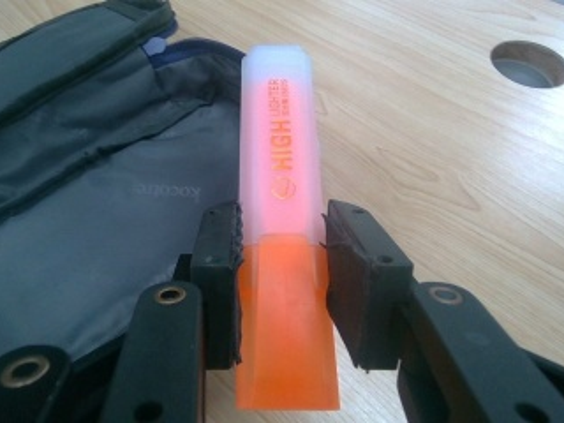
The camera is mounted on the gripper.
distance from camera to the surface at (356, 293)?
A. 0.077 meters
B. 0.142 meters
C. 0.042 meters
A

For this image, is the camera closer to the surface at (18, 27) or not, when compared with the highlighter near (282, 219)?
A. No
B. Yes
A

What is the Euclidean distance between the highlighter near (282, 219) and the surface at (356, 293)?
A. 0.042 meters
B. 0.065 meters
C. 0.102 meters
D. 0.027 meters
D

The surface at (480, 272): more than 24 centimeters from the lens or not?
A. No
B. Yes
A

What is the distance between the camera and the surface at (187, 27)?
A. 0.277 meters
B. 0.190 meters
A

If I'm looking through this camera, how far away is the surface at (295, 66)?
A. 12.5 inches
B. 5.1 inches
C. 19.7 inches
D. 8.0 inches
B

